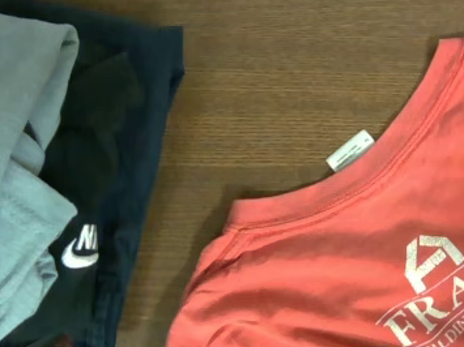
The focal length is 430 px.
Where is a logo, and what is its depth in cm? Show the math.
Position in the image: (76, 261)
Edge pixels: (80, 234), (80, 268)
Span in the image = 268 - 234 = 34 px
Actual span ≈ 1.9 cm
Distance from the camera = focal length · actual span / span in the image = 430 · 1.9 / 34 = 24.0 cm
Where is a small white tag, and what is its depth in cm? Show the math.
Position in the image: (352, 150)
Edge pixels: (330, 167), (369, 136)
Span in the image = √((369 - 330)² + (167 - 136)²) = 50 px
Actual span ≈ 3.3 cm
Distance from the camera = focal length · actual span / span in the image = 430 · 3.3 / 50 = 28.4 cm
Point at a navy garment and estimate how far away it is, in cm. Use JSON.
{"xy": [150, 45], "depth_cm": 24.1}
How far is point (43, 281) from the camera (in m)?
0.226
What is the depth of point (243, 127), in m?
0.284
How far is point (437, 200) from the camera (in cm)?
28.2
